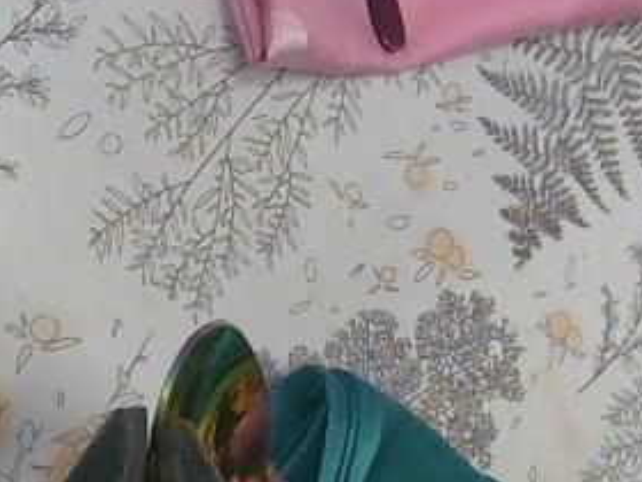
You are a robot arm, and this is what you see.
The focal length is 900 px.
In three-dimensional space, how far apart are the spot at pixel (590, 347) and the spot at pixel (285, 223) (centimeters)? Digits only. 13.4
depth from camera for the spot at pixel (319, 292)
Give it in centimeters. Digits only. 28.1
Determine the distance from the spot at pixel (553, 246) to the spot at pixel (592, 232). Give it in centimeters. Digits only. 2.1
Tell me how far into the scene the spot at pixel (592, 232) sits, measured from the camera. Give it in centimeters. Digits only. 35.3
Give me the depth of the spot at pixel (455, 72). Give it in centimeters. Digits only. 32.5
